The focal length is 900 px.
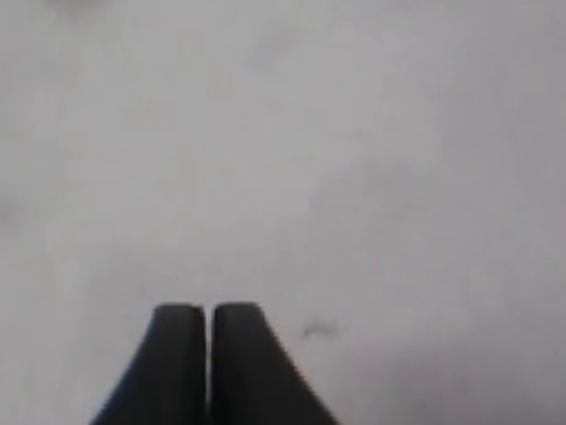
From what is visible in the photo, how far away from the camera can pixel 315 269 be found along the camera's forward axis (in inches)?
7.27

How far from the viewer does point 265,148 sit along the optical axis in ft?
0.65

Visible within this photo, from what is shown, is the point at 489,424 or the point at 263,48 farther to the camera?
the point at 263,48

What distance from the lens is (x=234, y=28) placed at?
8.27 inches

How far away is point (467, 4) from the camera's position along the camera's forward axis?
20.2 centimetres

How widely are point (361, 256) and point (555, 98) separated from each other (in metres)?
0.05

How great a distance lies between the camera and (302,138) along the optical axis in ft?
0.64

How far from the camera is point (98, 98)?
20.9 centimetres

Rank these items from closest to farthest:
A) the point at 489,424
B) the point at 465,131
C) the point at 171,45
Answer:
the point at 489,424 < the point at 465,131 < the point at 171,45

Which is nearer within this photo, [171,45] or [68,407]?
[68,407]

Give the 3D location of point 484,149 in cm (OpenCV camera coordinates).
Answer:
(4.1, -1.3, 18.8)

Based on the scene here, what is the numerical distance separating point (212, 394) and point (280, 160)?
3.83 inches

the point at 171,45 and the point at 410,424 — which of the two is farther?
the point at 171,45

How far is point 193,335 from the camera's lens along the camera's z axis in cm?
10.6

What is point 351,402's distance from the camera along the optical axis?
0.572 ft

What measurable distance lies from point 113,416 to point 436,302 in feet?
0.33

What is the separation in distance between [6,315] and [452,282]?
93mm

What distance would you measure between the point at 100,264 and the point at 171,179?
0.079ft

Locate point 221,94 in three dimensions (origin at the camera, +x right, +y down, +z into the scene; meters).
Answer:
(-0.014, -0.027, 0.204)

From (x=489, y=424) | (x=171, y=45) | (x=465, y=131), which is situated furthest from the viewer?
(x=171, y=45)

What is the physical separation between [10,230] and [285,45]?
0.08 meters

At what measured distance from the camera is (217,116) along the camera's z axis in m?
0.20

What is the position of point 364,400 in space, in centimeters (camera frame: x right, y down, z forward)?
(1.5, 3.5, 17.4)
